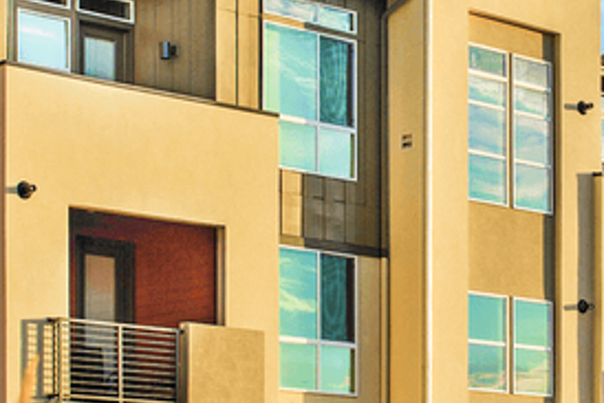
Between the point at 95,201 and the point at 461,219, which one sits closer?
the point at 95,201

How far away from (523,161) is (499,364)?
2908 mm

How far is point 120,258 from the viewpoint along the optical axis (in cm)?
2178

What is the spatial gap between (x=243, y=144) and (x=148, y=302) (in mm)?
2376

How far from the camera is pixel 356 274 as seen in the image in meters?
22.7

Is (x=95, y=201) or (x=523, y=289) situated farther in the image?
(x=523, y=289)

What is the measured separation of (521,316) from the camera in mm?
23983

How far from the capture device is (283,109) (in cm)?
2210

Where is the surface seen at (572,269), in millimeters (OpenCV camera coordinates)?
(3825, 969, 24476)

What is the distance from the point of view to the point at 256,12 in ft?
72.2

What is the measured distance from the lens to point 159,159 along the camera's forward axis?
20148mm

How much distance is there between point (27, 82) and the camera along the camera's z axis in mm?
19014

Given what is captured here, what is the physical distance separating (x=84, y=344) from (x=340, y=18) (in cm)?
595

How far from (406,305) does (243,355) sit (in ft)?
10.2

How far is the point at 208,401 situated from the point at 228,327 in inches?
37.7

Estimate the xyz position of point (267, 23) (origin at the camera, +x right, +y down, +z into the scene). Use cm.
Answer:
(-43, -225, 2210)

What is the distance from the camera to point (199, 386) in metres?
19.9

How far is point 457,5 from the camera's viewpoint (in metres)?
23.5

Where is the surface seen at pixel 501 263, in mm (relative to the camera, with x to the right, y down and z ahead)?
(2732, 846, 23737)

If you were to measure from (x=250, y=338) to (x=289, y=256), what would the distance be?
1870 mm

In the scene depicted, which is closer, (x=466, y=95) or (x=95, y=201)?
(x=95, y=201)
